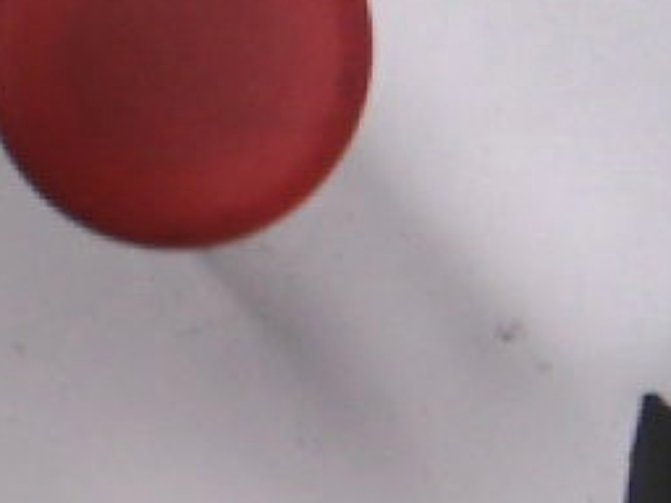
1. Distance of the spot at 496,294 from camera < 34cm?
Yes.
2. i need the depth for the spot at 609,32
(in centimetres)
20.6cm.
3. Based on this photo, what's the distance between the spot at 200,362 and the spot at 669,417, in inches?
4.2in.
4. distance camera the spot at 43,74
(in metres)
0.121m.
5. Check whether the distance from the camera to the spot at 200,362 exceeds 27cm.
No.
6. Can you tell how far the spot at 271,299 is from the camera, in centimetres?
20.6cm.
